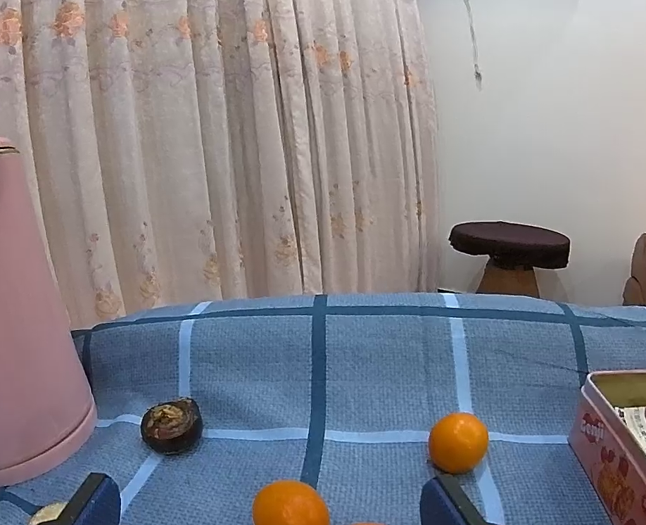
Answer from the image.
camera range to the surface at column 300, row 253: 1.559 metres
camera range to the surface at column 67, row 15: 0.774 metres
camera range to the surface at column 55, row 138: 0.829 metres
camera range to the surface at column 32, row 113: 0.782 metres
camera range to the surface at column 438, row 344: 0.311 metres
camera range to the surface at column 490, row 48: 2.209 metres
